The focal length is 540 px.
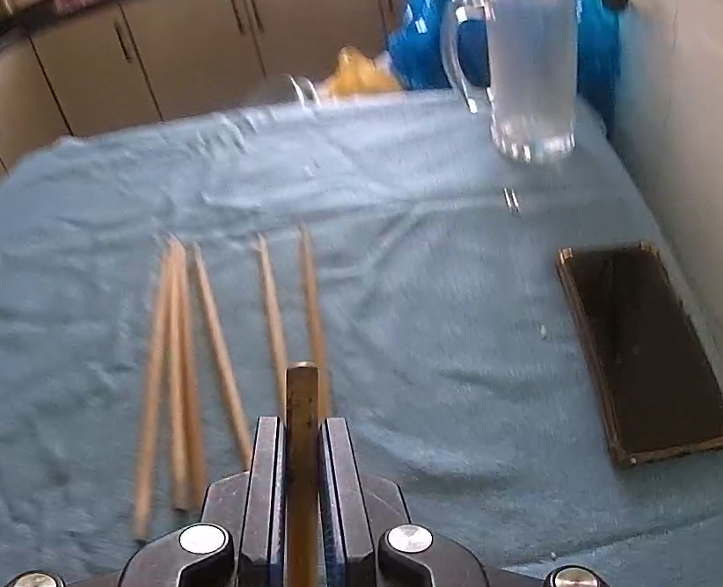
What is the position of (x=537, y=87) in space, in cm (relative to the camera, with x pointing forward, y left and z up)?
(42.7, -15.6, 17.6)

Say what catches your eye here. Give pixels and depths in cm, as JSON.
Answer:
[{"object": "loose chopsticks", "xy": [219, 354], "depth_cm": 33.8}]

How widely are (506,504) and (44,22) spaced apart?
1.782 m

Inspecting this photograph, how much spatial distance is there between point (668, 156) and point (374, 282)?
0.417 meters

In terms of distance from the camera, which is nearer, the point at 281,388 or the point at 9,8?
the point at 281,388

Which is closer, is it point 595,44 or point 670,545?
point 670,545

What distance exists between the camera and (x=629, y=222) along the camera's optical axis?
0.388 m

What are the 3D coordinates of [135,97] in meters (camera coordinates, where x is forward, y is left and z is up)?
(1.525, 0.704, 0.626)

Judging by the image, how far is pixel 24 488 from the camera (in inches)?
10.75

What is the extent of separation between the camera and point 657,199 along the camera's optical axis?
59.0cm

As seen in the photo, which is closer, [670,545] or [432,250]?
[670,545]

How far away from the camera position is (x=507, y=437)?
278 millimetres

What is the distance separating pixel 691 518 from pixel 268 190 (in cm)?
41.2

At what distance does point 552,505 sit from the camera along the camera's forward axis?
24.6 cm

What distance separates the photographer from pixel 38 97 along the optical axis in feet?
4.676

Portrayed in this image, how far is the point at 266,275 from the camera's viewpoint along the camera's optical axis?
389 mm

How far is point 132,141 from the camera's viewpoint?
59.5cm

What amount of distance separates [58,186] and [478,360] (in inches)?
19.79
